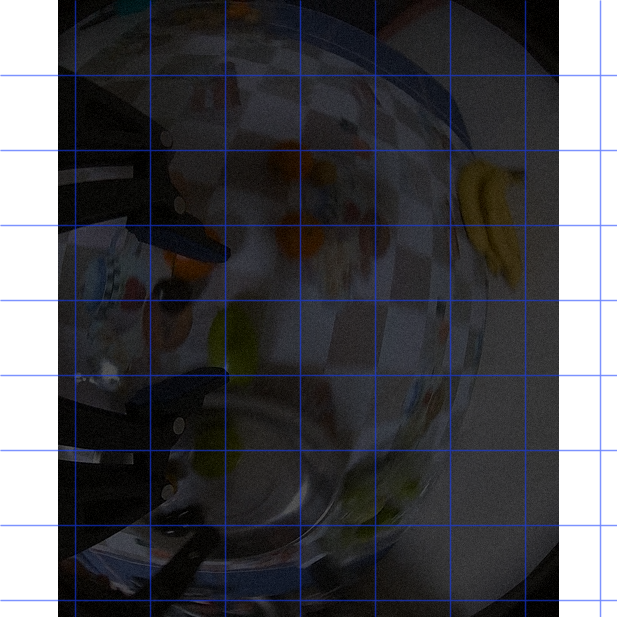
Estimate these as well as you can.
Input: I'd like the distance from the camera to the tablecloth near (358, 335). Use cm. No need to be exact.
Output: 22 centimeters
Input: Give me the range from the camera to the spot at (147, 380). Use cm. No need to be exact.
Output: 16 centimeters
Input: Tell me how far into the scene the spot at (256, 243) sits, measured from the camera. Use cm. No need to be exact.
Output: 18 centimeters
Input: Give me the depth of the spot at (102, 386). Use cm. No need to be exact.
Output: 15 centimeters
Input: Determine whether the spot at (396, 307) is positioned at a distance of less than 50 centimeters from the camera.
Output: yes
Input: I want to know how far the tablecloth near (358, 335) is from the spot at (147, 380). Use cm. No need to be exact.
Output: 19 centimeters
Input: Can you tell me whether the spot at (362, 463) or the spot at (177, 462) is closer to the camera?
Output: the spot at (177, 462)
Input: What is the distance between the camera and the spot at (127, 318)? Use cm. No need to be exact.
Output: 15 centimeters
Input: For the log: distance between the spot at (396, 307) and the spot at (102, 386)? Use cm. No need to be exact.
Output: 29 centimeters
